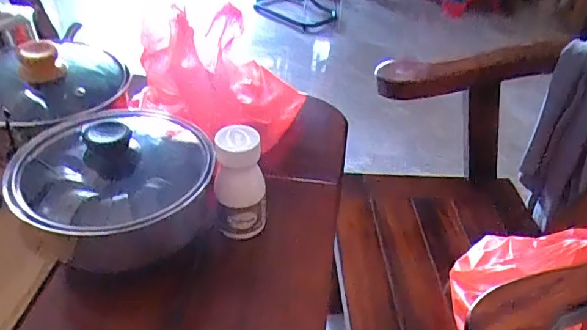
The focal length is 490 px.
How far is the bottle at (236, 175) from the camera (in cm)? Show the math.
Edge pixels: (240, 124), (239, 240)
Real size ≈ 11.2 cm
Apparent size = sqrt((240 - 239)^2 + (240 - 124)^2) = 116 px
Distance = focal length * real size / apparent size = 490 * 11.2 / 116 = 47.3 cm
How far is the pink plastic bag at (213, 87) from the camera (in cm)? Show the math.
Edge pixels: (142, 97), (306, 98)
Real size ≈ 19.8 cm
Apparent size = sqrt((306 - 142)^2 + (98 - 97)^2) = 164 px
Distance = focal length * real size / apparent size = 490 * 19.8 / 164 = 59.2 cm
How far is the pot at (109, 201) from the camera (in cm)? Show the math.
Edge pixels: (2, 195), (212, 195)
Real size ≈ 19.1 cm
Apparent size = 212 - 2 = 210 px
Distance = focal length * real size / apparent size = 490 * 19.1 / 210 = 44.6 cm
